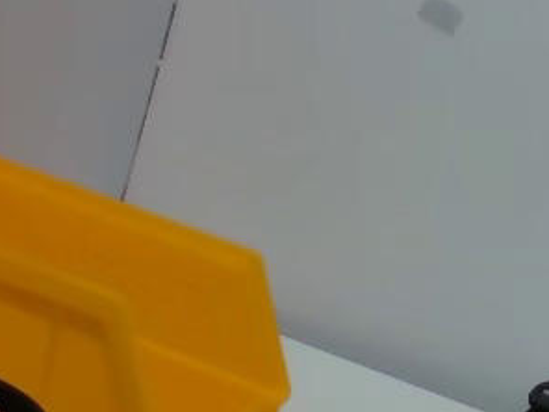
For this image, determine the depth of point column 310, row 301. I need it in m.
0.868 m

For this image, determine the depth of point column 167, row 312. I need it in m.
0.557 m

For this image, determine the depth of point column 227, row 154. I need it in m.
0.878 m

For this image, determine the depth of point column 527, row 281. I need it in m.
0.817 m

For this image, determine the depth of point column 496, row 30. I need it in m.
0.810 m

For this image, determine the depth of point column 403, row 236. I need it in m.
0.842 m

